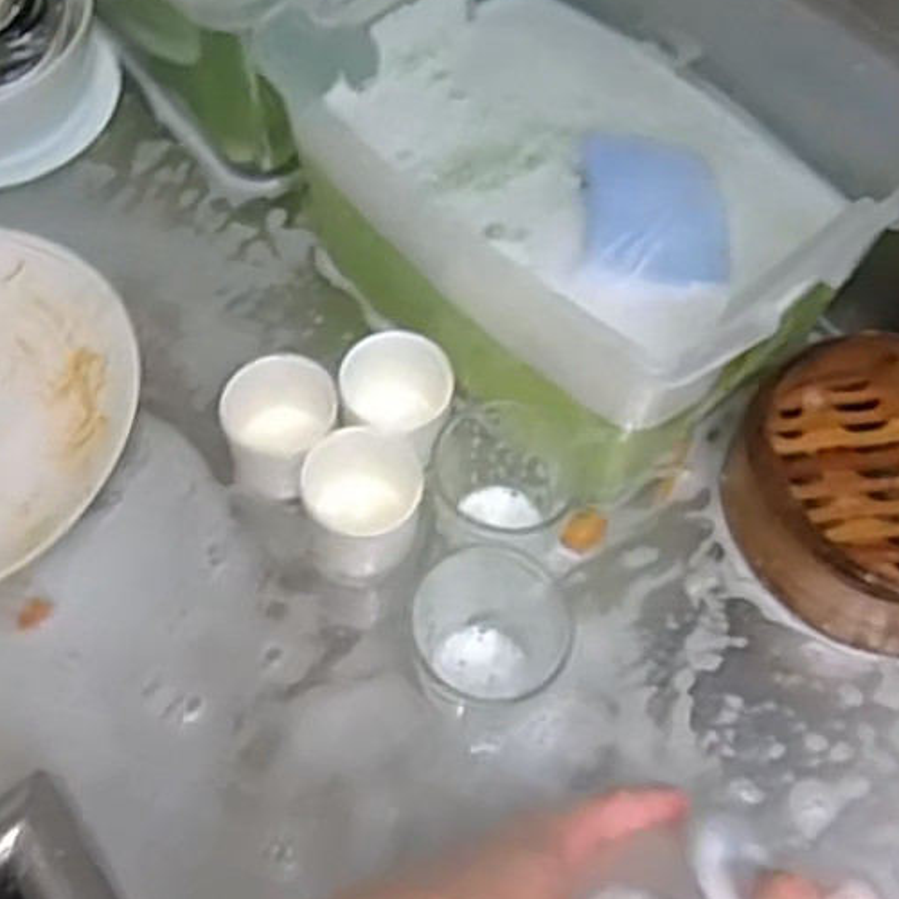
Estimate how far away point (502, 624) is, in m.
0.542
